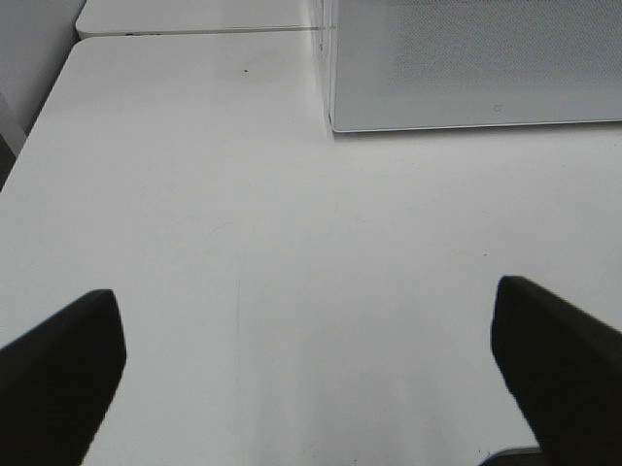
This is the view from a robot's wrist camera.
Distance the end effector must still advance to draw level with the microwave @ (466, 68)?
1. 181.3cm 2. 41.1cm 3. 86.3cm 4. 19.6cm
2.
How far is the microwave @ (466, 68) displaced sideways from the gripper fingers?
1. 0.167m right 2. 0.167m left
1.
